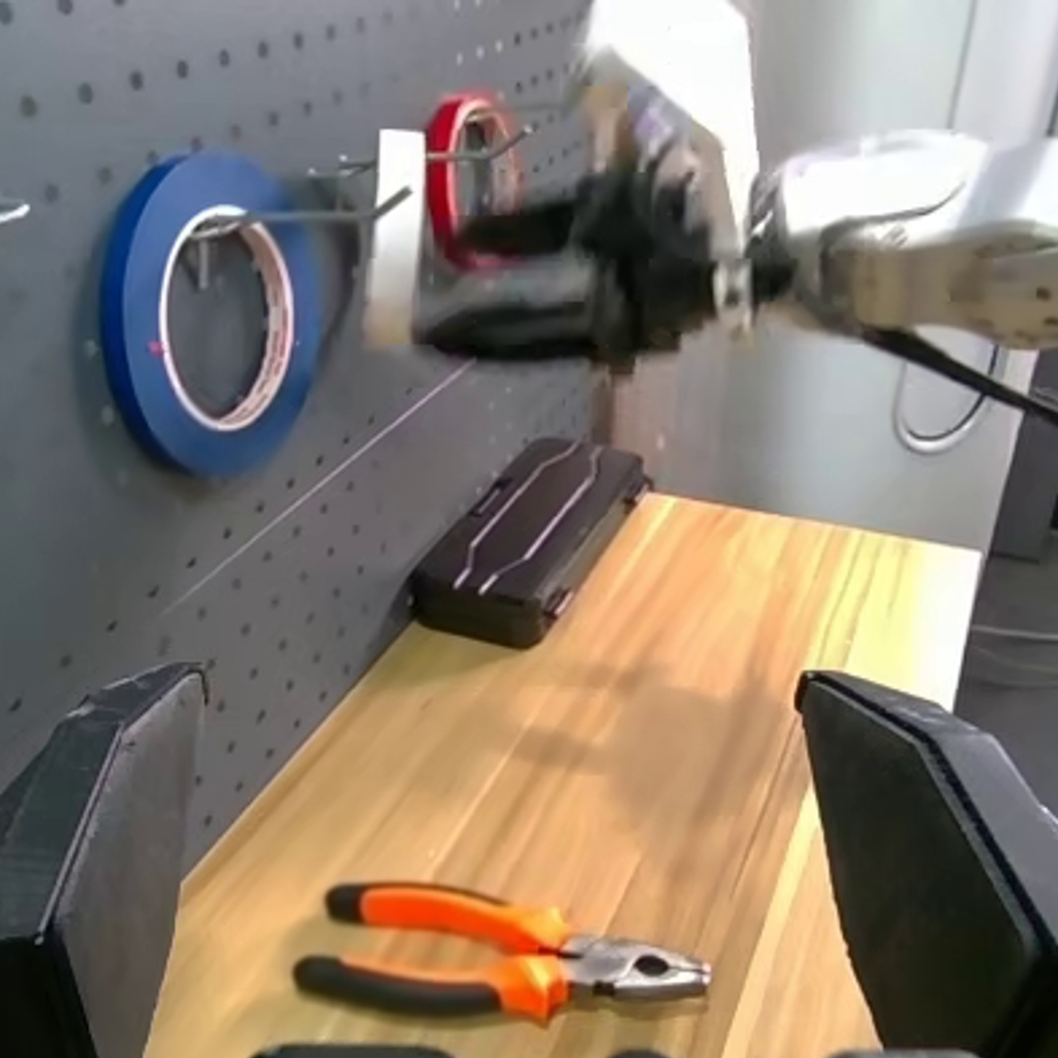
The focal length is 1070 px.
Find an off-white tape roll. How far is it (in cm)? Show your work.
Position in the image: (394, 249)
Edges: (386, 347), (406, 130)
Apparent span = √((406 - 386)² + (347 - 130)²) = 218 px
Real span ≈ 8.7 cm
Distance from the camera = focal length × real span / apparent span = 1070 × 8.7 / 218 = 42.7 cm
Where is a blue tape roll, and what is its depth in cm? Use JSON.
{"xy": [192, 189], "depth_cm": 37.4}
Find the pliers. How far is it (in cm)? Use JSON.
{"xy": [561, 962], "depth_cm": 40.5}
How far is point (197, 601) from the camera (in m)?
0.44
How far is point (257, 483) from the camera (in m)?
0.46
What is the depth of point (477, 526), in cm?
64.9
